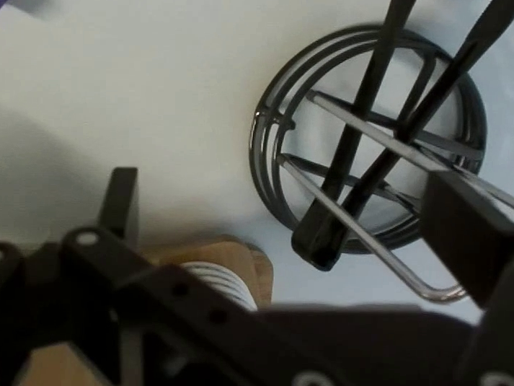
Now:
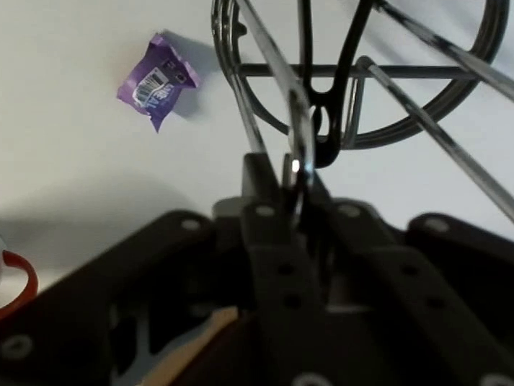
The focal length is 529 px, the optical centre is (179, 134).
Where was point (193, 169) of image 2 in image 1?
[50, 87]
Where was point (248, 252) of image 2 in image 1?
on the gripper
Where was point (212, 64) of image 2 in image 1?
out of view
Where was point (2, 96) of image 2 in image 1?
out of view
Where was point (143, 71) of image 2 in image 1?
out of view
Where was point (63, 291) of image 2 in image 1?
on the gripper
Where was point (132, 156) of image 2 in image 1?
out of view
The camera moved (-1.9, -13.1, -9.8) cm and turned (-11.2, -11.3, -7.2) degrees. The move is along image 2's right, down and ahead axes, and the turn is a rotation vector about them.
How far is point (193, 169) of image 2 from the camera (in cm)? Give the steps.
Match in image 1: (50, 87)
Lens distortion: small
With the camera's turn undone = (50, 87) rotated by (11.2, 11.3, 7.2) degrees = (167, -27)
Disparity in y = -27 − 169 = -196 px
Pixels from centre = -27 − 134 = -161 px
Depth = (focal length × move down − pixels from centre × move ahead) / disparity = (529 × (-13.1) − (-161) × (-9.8)) / (-196) = (-6929.9 − 1577.8) / (-196) = -8507.7 / (-196) = 43.4 cm
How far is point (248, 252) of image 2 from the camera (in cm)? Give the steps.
Match in image 1: it moves with the camera, so can't triangulate
Depth ≈ 10.4 cm
